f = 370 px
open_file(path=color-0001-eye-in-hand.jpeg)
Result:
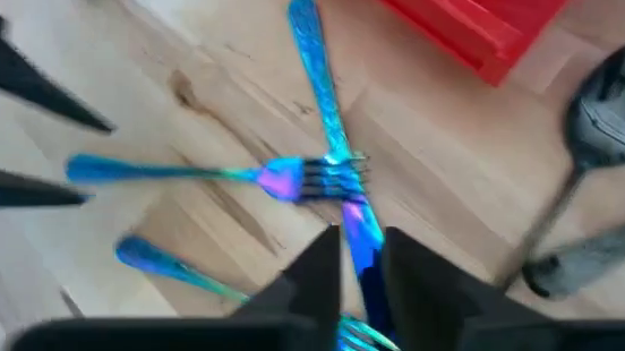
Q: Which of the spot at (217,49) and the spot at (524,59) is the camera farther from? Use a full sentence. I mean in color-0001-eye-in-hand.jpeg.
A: Depth comparison of the spot at (217,49) and the spot at (524,59): the farther is the spot at (217,49).
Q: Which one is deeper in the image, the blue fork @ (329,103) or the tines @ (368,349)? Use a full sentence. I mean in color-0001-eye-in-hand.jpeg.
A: Given the tines @ (368,349) and the blue fork @ (329,103), the farther one from the lens is the blue fork.
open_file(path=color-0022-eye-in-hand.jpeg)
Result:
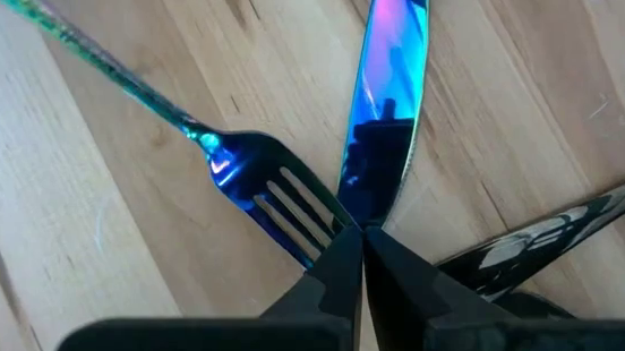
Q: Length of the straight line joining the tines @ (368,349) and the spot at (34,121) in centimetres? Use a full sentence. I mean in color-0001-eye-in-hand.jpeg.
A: The distance from the tines @ (368,349) to the spot at (34,121) is 27.7cm.
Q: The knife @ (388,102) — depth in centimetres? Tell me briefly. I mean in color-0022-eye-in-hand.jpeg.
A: The knife @ (388,102) lies at roughly 10.8cm from the camera.
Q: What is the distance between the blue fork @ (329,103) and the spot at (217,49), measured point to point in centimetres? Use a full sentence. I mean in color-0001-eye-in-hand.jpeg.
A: The straight-line distance between the blue fork @ (329,103) and the spot at (217,49) is 9.1cm.
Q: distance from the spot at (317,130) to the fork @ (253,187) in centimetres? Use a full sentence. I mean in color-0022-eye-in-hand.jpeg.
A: In the real scene, the spot at (317,130) and the fork @ (253,187) are separated by 2.6cm, point to point.
